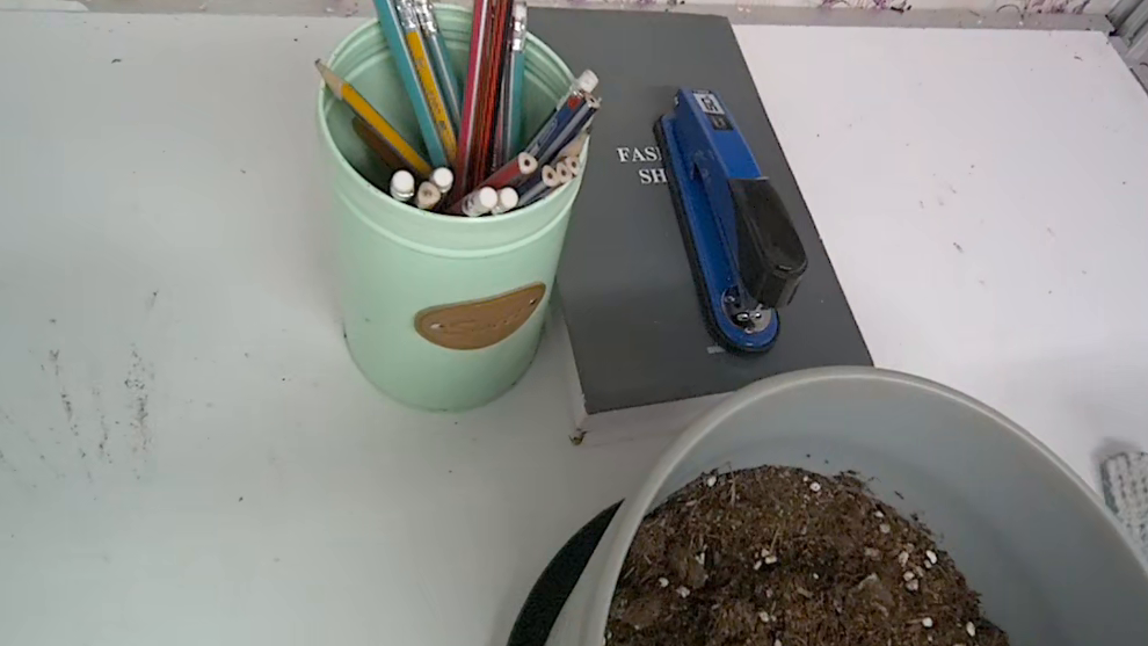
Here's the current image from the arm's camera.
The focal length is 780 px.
physical length of the blue stapler ... 15 cm
the grey book range from camera ... 40 cm
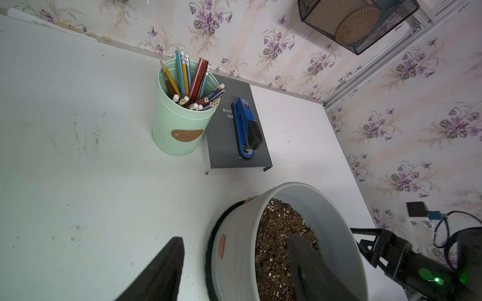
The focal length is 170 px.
the blue stapler range from camera ... 40 cm
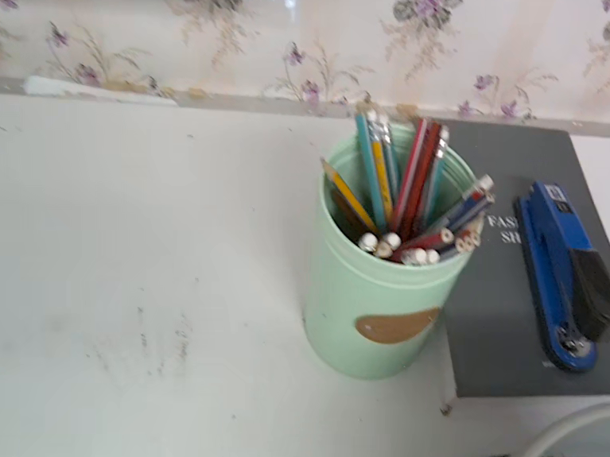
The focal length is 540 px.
the mint-green pencil cup range from camera ... 33 cm
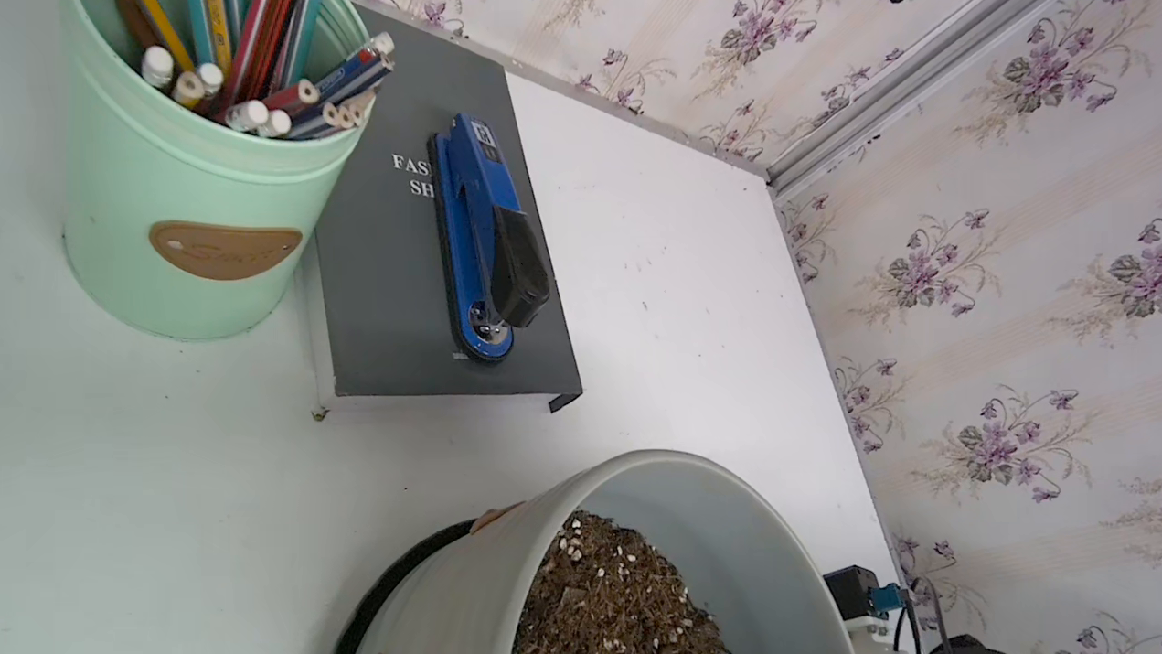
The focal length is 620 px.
the mint-green pencil cup range from camera ... 23 cm
